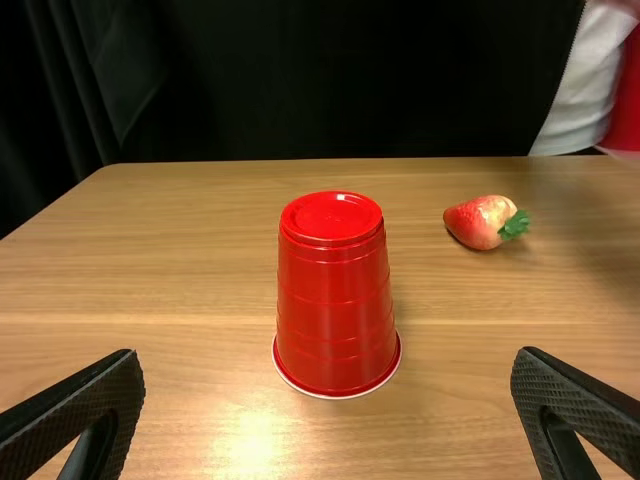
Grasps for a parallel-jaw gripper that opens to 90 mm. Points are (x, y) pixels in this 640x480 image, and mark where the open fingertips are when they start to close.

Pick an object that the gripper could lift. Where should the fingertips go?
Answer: [[442, 225], [531, 234]]

